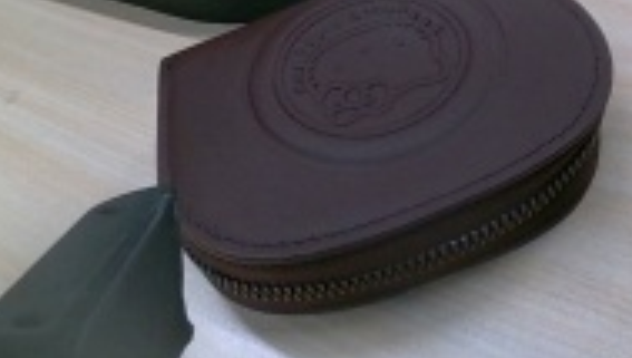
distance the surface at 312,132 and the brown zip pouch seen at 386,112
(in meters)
Approximately 0.017 meters.
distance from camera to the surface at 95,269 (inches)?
Approximately 3.1 inches.
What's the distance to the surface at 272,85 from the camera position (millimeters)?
Roughly 179 millimeters from the viewpoint.
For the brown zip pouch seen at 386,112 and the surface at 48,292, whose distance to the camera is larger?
the brown zip pouch seen at 386,112
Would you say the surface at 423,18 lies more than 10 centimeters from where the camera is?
yes
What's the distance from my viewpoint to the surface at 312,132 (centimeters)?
Close to 16.6 centimeters.
